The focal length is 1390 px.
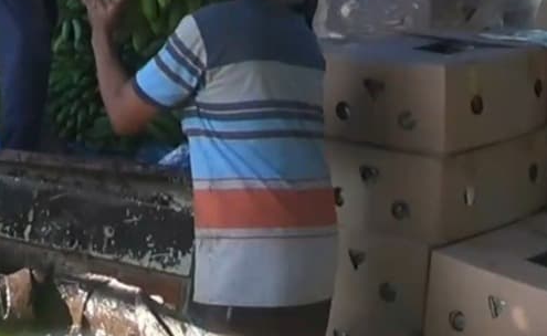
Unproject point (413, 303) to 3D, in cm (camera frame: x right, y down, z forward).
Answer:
(40, 39, 402)

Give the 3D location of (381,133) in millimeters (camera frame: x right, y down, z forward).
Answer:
(310, -100, 4021)

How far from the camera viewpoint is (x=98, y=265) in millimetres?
4105

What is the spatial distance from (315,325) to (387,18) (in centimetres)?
185

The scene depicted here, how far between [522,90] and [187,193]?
3.49 ft

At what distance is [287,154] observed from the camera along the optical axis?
3.54 m

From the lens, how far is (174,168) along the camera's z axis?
4081mm

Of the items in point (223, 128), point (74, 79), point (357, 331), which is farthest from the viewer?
point (74, 79)

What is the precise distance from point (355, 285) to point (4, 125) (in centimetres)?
136

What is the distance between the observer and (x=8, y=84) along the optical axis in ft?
15.4

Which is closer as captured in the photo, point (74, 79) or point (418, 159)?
point (418, 159)

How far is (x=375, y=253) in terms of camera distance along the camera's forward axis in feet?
13.5

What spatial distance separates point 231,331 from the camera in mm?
3667

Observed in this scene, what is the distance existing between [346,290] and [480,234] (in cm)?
43

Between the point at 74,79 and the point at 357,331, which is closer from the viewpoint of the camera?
the point at 357,331

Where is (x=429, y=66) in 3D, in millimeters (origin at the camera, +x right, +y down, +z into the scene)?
(433, -282, 3899)

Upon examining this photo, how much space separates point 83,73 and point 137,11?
1159mm

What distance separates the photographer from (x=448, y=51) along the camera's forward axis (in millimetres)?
4206

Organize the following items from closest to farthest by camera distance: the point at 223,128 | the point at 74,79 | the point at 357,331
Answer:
the point at 223,128 → the point at 357,331 → the point at 74,79

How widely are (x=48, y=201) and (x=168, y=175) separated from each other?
39 centimetres

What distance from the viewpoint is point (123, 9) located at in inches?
152

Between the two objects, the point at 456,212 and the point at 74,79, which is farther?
the point at 74,79

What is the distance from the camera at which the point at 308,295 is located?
365 cm
